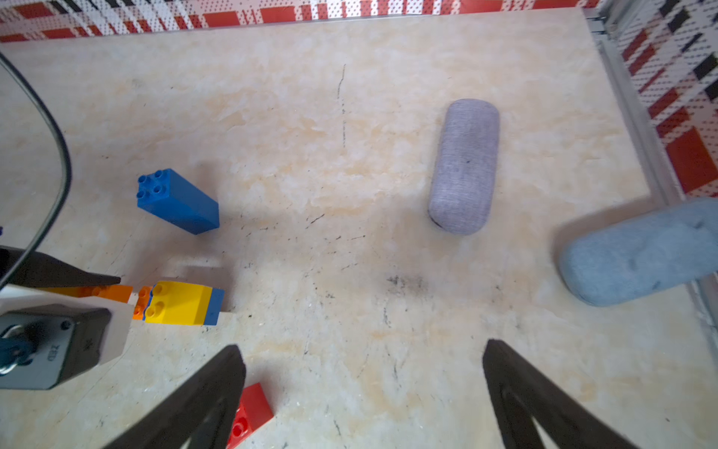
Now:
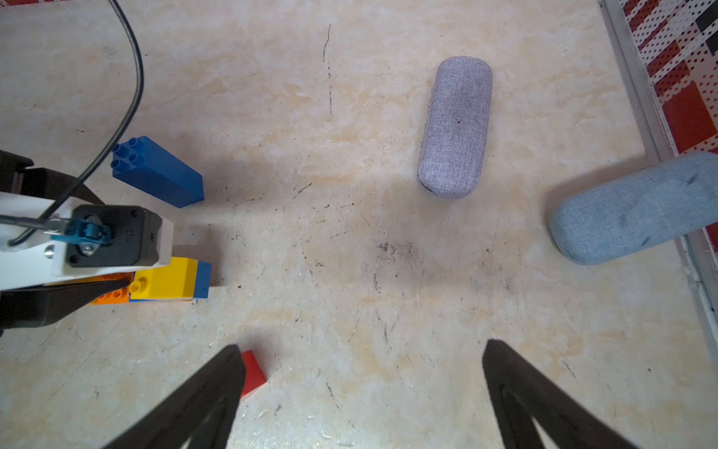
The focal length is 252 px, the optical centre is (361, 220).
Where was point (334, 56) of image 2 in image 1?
[348, 93]
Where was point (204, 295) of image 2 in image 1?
[215, 322]
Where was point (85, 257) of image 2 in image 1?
moved
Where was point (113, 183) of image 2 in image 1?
[134, 209]
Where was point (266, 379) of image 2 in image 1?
[273, 415]
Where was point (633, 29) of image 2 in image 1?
[632, 74]
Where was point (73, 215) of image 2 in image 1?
moved
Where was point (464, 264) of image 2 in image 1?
[474, 301]
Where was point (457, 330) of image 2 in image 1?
[468, 369]
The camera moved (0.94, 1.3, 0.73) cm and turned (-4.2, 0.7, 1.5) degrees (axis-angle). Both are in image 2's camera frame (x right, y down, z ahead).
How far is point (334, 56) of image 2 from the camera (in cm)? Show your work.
Match in image 1: (348, 93)
Lens distortion: small, but non-square pixels can throw off triangulation
Estimated depth: about 35.4 cm
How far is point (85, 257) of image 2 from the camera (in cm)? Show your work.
Match in image 1: it moved, so can't triangulate
Estimated depth: about 14.3 cm
